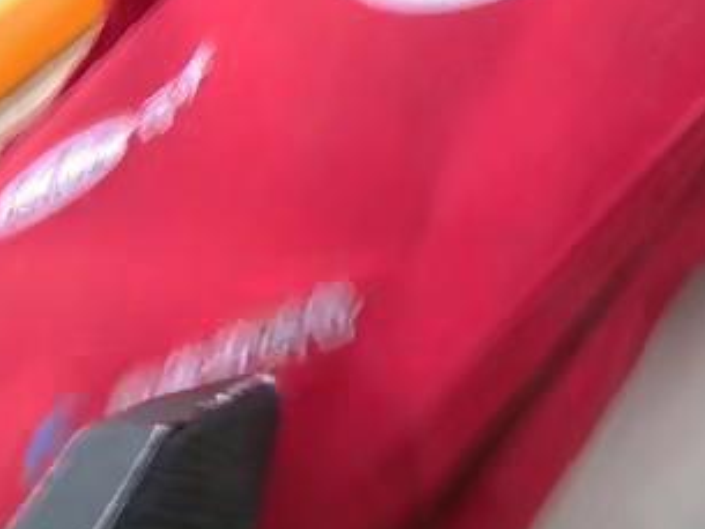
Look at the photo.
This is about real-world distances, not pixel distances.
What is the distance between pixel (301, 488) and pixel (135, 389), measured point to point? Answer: It comes to 2.9 cm.
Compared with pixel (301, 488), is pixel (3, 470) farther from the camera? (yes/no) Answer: Yes
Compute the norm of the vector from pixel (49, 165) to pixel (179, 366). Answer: Just about 7.5 cm.
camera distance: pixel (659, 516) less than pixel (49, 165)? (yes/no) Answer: Yes
